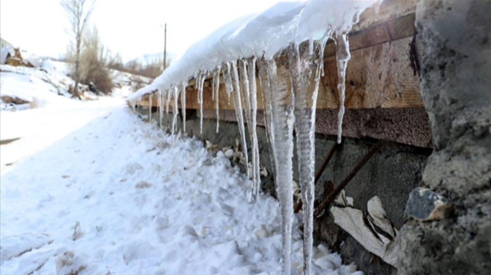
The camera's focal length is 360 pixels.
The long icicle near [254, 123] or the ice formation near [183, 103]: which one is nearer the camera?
long icicle

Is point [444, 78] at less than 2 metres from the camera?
Yes.

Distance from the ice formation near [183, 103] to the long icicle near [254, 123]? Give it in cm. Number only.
139.5

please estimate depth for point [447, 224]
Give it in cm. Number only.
80.6

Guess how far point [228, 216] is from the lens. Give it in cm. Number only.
216.3

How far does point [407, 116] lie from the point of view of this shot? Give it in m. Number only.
1.278

